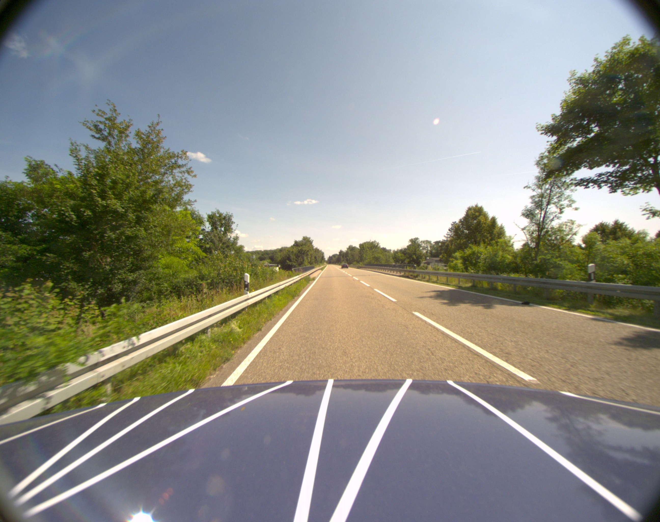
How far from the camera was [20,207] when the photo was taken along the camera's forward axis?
14.0 m

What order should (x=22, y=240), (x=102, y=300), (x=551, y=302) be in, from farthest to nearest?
(x=22, y=240), (x=102, y=300), (x=551, y=302)

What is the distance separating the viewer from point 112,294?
351 inches

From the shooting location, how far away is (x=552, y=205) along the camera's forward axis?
680 inches

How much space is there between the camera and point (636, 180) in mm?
10119

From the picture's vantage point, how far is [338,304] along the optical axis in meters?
9.31

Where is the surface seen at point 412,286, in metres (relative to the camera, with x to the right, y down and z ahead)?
(5.33, 1.48, 15.19)

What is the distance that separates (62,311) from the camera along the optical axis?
5.29m

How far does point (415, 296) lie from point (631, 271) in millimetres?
14708

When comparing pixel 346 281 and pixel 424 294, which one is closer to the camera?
pixel 424 294

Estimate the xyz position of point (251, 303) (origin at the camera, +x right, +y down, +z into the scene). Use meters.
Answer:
(-2.28, 1.15, 6.61)

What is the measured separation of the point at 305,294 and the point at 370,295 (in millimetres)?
3593

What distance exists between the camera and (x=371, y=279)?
21278mm

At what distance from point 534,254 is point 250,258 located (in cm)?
2495

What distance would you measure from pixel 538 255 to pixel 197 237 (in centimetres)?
2793

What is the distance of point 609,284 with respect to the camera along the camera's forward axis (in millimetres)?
8900

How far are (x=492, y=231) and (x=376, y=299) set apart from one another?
89.9ft

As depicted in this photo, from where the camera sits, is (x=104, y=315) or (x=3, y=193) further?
(x=3, y=193)

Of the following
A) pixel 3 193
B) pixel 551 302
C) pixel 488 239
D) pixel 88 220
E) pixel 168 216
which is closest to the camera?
pixel 88 220

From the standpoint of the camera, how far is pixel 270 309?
7.51m

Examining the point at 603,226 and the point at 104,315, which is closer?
the point at 104,315

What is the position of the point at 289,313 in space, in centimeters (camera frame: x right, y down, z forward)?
(-142, 169, 787)

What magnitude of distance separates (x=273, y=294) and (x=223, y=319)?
406cm
